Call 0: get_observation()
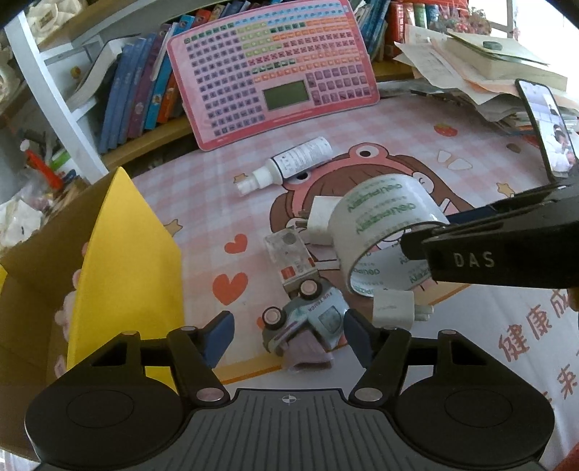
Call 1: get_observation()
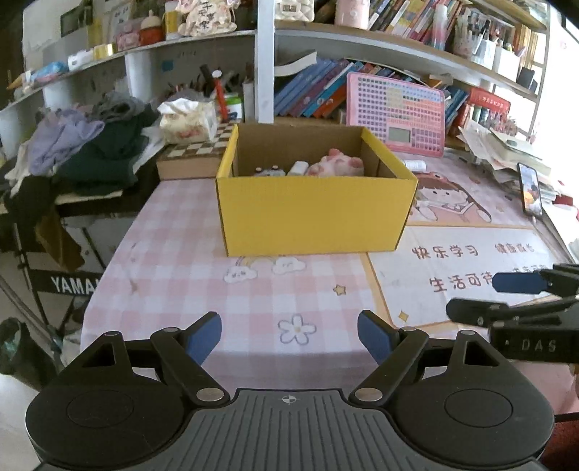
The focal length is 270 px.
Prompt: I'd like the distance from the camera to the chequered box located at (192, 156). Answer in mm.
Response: 494 millimeters

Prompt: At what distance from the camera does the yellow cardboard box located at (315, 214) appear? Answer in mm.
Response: 318 millimeters

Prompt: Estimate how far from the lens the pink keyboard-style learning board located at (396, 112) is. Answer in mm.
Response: 651 millimeters

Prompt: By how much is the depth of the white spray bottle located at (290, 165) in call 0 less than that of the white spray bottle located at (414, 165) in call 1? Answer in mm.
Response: 276 millimeters

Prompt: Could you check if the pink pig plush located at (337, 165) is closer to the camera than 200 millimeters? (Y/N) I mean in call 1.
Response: N

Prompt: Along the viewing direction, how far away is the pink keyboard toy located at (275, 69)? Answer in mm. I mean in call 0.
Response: 358 millimeters

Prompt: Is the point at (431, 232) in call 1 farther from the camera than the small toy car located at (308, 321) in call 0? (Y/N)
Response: Y

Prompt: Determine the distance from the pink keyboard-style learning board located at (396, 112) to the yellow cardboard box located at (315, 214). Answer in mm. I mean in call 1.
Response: 550 millimeters

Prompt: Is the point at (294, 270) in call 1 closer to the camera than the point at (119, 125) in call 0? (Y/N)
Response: Y

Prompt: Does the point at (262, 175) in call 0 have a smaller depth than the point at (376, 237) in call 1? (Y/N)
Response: Y

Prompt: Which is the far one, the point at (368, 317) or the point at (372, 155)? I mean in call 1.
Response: The point at (372, 155)

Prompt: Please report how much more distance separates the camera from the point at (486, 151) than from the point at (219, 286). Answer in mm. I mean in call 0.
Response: 43 millimeters

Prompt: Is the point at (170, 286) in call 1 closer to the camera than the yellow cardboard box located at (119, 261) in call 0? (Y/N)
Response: N

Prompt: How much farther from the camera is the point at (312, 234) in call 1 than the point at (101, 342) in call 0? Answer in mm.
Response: 232 millimeters

